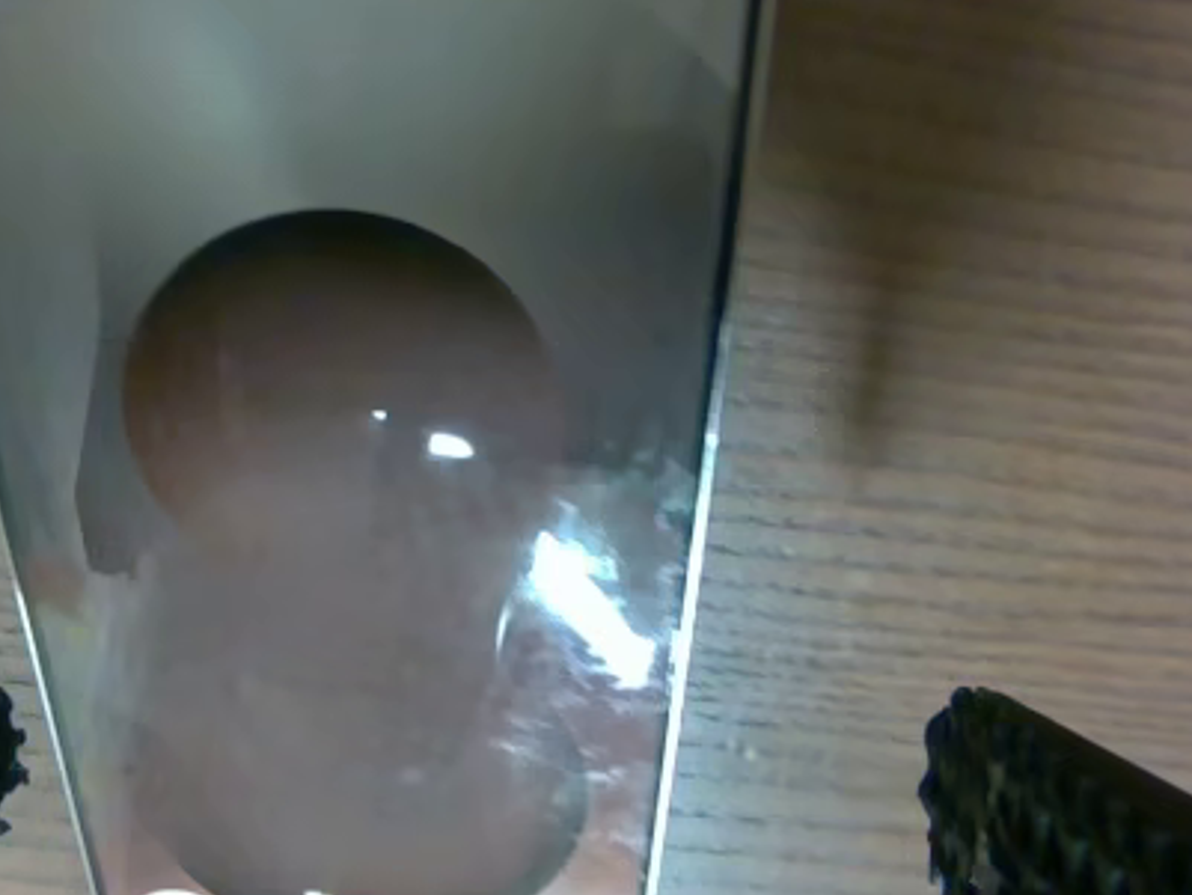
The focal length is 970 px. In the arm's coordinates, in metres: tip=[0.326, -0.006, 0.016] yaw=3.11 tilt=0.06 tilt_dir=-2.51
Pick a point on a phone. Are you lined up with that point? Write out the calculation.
Phone: at (328, 114)
Spot straight below the gripper: (456, 622)
Offset right in the image ≈ -0.012 m
Offset up in the image ≈ 0.057 m
Image right, in the arm's axes = (cos(yaw), sin(yaw)) = (cos(3.11), sin(3.11)) = (-1.000, 0.032)
Image up, in the arm's axes = (-sin(yaw), cos(yaw)) = (-0.032, -1.000)
Move = offset right × image right + offset up × image up = -0.012 × (-1.000, 0.032) + 0.057 × (-0.032, -1.000) = (0.010, -0.057) m
Target = tip + move = (0.326, -0.006) + (0.010, -0.057) = (0.336, -0.063) m
Length of the move = √(0.010² + (-0.057)²) = 0.058 m
Lined up (within 0.02 m)? 0.058 ≥ 0.02, so no
